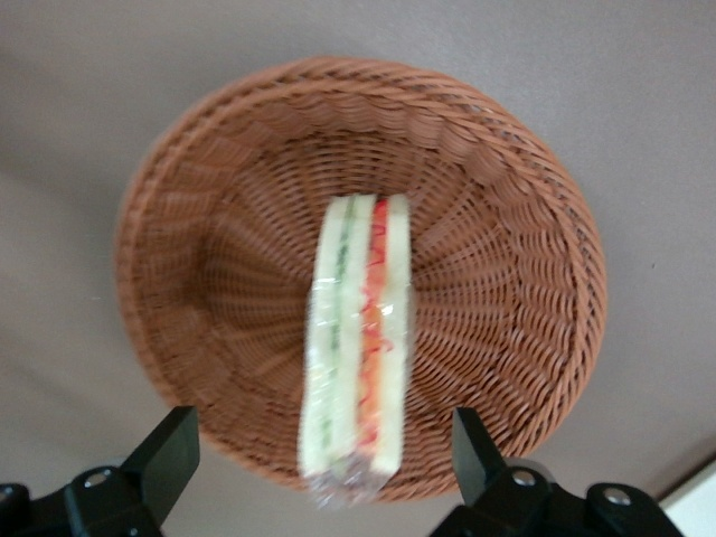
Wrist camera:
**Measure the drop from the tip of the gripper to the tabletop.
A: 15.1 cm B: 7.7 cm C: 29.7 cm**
A

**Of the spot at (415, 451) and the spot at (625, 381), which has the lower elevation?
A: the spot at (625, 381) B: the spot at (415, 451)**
A

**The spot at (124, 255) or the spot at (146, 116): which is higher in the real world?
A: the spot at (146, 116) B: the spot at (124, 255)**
B

